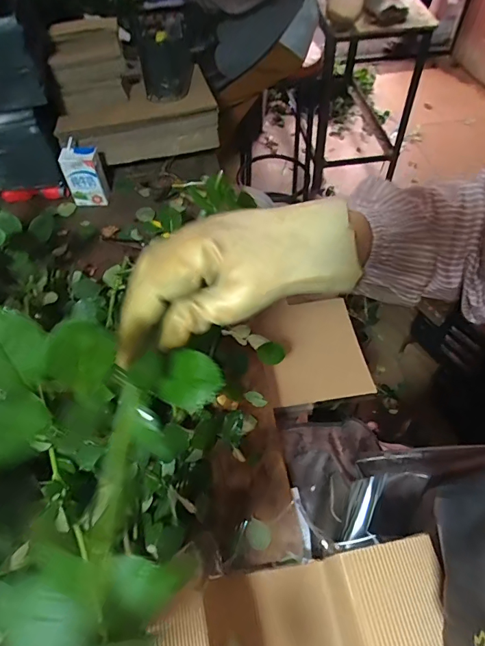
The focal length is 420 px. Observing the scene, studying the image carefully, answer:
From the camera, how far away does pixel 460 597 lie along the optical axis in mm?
264

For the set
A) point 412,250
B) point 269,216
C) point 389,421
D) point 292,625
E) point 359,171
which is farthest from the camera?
point 359,171

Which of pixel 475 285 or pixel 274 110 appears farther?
pixel 274 110

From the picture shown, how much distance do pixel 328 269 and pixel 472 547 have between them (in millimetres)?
199

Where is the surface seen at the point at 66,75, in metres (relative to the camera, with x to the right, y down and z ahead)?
(-0.345, -0.485, 0.832)

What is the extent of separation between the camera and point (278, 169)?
2.13 metres

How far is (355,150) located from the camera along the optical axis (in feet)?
7.53

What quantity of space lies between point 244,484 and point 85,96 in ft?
2.58

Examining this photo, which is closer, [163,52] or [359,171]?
[163,52]

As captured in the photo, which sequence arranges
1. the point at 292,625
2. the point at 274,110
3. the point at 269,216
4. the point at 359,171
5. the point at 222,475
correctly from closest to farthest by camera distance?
the point at 269,216, the point at 292,625, the point at 222,475, the point at 359,171, the point at 274,110

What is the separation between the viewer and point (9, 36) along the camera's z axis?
0.69 meters

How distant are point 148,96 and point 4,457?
85.1 centimetres

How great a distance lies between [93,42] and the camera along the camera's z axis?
0.83 metres

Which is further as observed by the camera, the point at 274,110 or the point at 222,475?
the point at 274,110

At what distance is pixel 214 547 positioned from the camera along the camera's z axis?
0.50 m

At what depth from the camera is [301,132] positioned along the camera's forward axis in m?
2.02

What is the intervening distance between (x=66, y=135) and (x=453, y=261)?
2.481 ft

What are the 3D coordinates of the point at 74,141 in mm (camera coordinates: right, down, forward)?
(-324, -350, 818)

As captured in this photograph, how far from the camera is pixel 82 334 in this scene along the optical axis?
0.20 m

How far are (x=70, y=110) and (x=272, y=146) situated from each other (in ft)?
5.22

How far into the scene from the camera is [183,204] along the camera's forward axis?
2.856 feet

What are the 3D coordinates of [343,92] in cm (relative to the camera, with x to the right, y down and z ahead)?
(58.3, -133.5, 245.2)

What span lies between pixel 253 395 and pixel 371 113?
2.27 m
